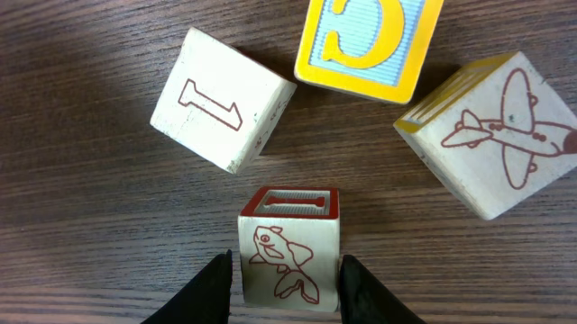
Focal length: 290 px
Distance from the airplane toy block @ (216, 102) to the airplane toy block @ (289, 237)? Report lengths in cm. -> Approximately 4.3 centimetres.
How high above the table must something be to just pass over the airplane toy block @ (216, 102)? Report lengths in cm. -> Its top is 3.0 centimetres up.
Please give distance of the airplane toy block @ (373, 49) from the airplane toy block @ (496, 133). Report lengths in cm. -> Roughly 3.5 centimetres.
